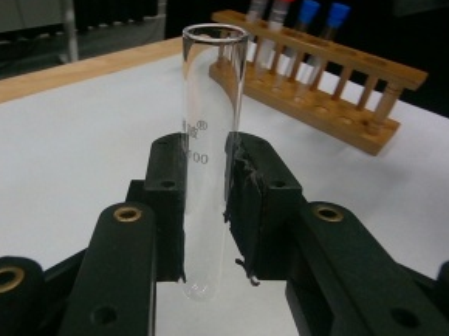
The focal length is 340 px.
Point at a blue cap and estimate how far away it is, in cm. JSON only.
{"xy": [339, 11], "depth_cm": 34.0}
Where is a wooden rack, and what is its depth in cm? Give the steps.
Location: (364, 127)
Edge pixels: (295, 117), (321, 39)
Size in the image = √((321 - 295)² + (117 - 39)²) = 82 px
True size ≈ 8.9 cm
Depth = focal length · true size / size in the image = 340 · 8.9 / 82 = 36.9 cm
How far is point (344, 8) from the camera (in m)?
0.340
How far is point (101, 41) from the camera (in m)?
2.213
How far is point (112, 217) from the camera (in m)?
0.070
